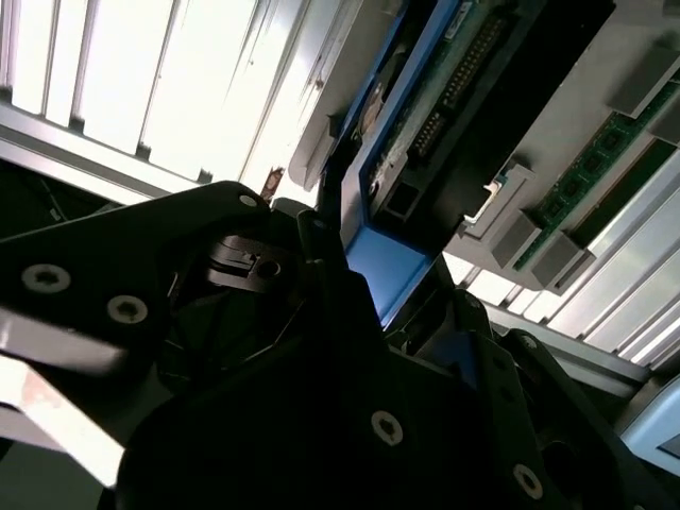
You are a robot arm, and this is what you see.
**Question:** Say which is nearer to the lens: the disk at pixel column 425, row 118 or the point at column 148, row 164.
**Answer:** the disk at pixel column 425, row 118

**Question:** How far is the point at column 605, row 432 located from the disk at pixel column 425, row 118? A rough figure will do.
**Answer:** approx. 3 inches

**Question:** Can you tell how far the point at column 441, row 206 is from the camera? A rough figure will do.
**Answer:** approx. 4 inches

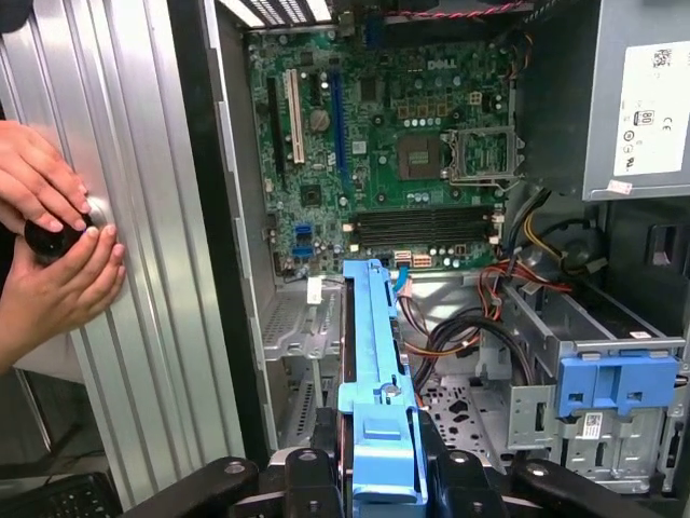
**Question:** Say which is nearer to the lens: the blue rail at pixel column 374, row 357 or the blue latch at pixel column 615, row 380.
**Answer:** the blue rail

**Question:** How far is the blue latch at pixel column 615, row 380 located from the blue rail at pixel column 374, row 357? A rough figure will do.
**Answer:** approx. 10 inches

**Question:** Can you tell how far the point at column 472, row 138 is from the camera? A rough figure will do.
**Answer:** approx. 16 inches

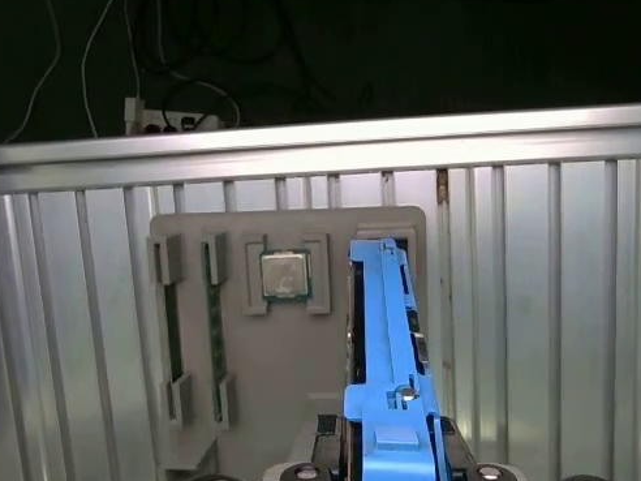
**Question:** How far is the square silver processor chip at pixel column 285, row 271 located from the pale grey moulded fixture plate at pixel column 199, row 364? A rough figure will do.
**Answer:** approx. 4 inches

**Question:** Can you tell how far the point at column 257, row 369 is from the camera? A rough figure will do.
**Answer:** approx. 16 inches

